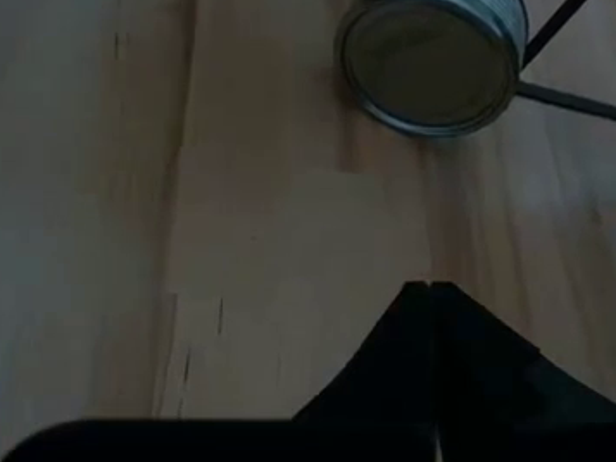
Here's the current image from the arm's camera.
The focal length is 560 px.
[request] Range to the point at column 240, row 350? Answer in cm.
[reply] 21.1 centimetres
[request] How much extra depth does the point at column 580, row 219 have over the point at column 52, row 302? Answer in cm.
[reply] 9.8 centimetres
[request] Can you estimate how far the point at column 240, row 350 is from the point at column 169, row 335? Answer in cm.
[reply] 2.5 centimetres
